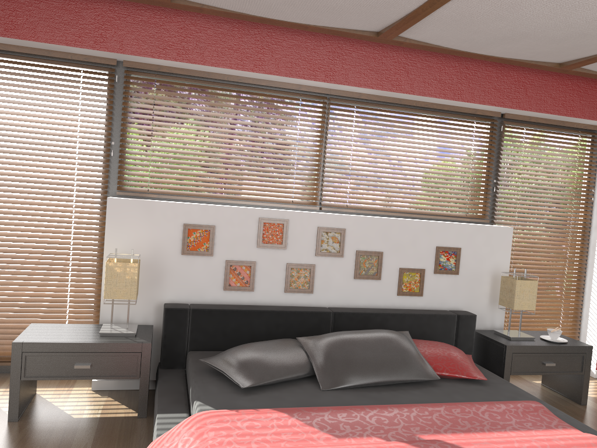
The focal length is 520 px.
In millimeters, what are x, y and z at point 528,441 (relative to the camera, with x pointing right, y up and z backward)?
(946, -894, -2127)

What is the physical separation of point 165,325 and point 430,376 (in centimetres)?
158

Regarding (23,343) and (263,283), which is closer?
(23,343)

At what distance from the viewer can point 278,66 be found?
137 inches

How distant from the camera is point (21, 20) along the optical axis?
309 cm

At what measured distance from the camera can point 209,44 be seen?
337cm

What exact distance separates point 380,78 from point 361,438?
2.50m

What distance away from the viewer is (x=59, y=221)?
133 inches

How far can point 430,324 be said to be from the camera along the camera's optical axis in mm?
3572

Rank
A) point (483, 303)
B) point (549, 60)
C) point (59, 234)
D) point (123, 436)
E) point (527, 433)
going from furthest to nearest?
point (483, 303) > point (549, 60) > point (59, 234) > point (123, 436) > point (527, 433)

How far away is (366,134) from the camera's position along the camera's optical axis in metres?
3.93

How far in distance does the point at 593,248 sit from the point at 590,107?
1.18 metres

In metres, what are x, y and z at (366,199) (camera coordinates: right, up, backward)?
(0.51, 0.19, -3.89)

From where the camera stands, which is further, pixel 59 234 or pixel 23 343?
pixel 59 234

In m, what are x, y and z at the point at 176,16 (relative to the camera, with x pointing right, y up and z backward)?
(-0.78, 1.33, -3.30)

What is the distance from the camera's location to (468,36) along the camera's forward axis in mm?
3129

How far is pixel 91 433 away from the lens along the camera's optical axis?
8.71 feet

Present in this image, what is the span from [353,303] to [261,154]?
123cm

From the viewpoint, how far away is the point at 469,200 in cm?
418

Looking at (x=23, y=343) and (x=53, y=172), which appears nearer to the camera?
(x=23, y=343)

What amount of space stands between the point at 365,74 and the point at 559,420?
96.1 inches

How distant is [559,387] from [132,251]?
319cm

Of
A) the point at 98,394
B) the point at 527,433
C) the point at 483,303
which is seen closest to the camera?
the point at 527,433
